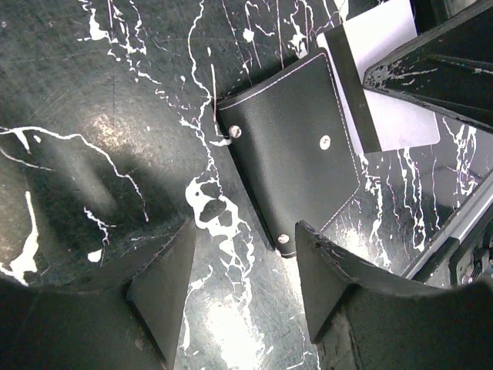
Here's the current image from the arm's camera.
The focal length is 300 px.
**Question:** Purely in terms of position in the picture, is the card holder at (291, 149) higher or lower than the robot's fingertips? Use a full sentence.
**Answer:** The card holder at (291, 149) is higher in the picture.

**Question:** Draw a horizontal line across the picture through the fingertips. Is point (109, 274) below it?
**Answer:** Yes.

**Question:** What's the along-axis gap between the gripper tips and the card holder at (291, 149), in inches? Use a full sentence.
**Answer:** The forward distance from the fingertips along the approach axis to the card holder at (291, 149) is 1.9 in.

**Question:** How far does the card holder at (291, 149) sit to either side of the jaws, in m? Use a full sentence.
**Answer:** The left-right offset of the card holder at (291, 149) with respect to the end effector is 0.027 m right.

